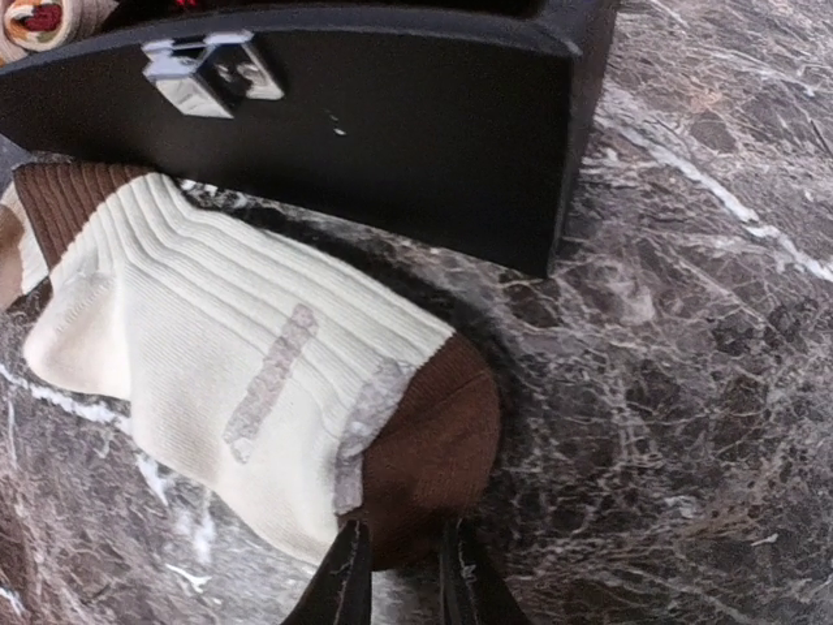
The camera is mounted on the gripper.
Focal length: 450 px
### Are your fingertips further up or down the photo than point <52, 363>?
Down.

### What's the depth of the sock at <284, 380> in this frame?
Roughly 11 cm.

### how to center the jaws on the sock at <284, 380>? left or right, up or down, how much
Left: 3 cm, then up: 2 cm.

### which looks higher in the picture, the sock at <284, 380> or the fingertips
The sock at <284, 380>.

